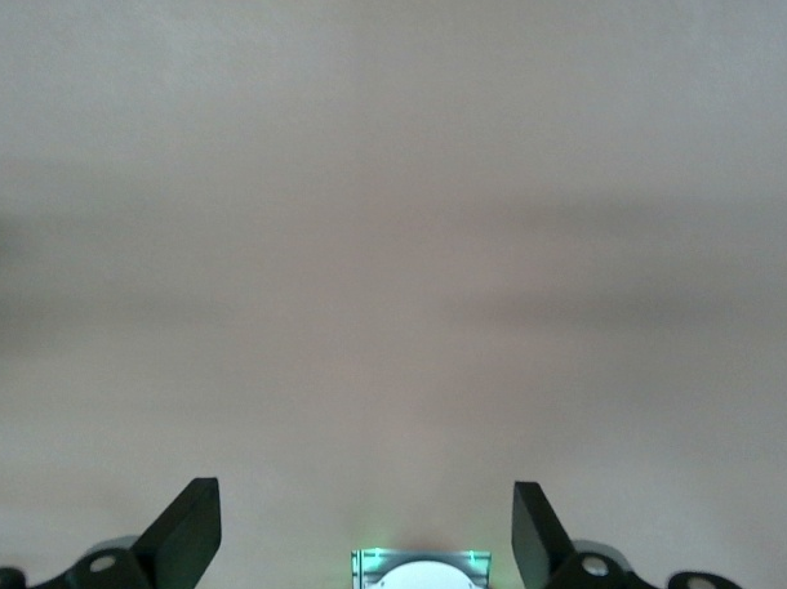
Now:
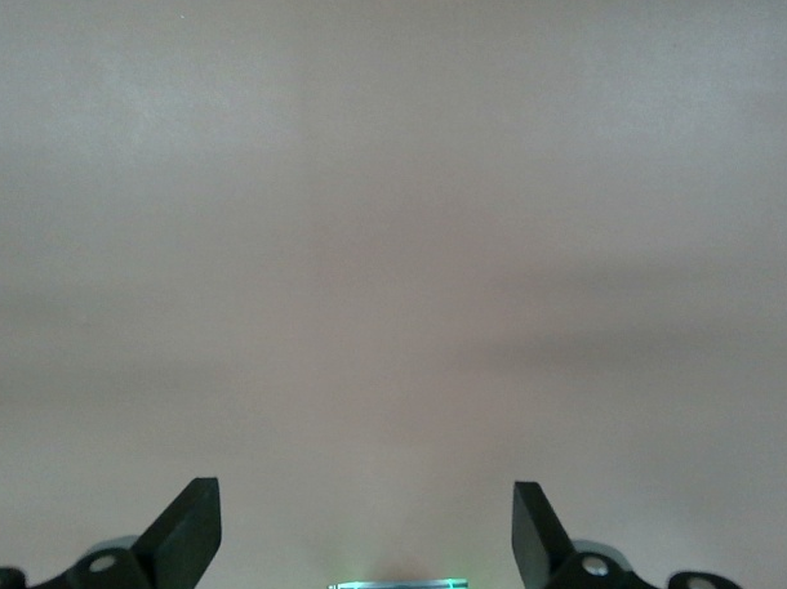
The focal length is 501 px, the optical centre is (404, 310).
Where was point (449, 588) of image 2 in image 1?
[471, 559]
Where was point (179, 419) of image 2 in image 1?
[208, 381]
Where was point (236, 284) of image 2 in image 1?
[274, 246]
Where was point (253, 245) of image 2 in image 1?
[294, 205]
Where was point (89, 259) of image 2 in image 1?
[115, 210]
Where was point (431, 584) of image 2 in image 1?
[453, 554]
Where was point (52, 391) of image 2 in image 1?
[76, 345]
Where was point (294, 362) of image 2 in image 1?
[331, 332]
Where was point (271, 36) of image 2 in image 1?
out of view
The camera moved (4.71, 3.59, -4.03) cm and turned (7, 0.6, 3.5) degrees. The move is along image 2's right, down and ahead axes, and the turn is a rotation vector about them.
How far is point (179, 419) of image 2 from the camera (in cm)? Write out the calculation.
Same point in image 1: (208, 381)
Lens distortion: small
With the camera's turn undone = (208, 381) rotated by (-7, -0.6, -3.5) degrees = (203, 458)
Parallax in y = 458 - 419 = 39 px
Pixels from centre = 458 - 310 = 148 px
Depth = (focal length × move down - pixels from centre × move ahead) / parallax = (501 × 3.59 - 148 × (-4.03)) / 39 = (1798.59 - (-596.44)) / 39 = 2395.03 / 39 = 61.4 cm
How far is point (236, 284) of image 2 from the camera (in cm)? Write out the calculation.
Same point in image 1: (274, 246)
Lens distortion: small
With the camera's turn undone = (274, 246) rotated by (-7, -0.6, -3.5) degrees = (268, 316)
Parallax in x = 268 - 236 = 32 px
Pixels from centre = 268 - 404 = -136 px
Depth = (focal length × move right - pixels from centre × move ahead) / parallax = (501 × 4.71 - (-136) × (-4.03)) / 32 = (2359.71 - 548.08) / 32 = 1811.63 / 32 = 56.6 cm
